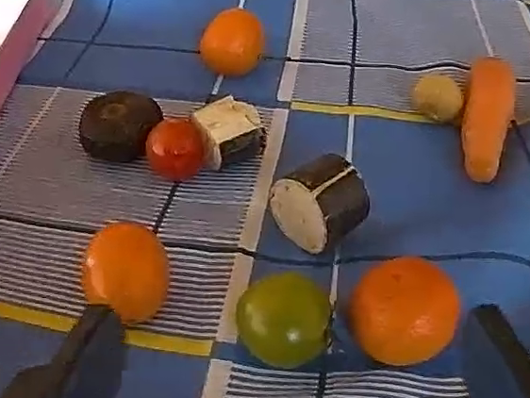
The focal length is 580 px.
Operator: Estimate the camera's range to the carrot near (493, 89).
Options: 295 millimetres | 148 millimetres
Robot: 295 millimetres
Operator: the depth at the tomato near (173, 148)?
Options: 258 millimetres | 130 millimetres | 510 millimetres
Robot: 258 millimetres
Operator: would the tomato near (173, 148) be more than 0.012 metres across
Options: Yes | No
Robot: Yes
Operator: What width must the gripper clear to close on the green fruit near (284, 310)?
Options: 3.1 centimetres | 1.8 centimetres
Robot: 3.1 centimetres
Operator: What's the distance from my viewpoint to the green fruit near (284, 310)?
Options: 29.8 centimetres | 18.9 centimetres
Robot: 18.9 centimetres
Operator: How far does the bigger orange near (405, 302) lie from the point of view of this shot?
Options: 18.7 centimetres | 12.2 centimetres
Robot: 18.7 centimetres
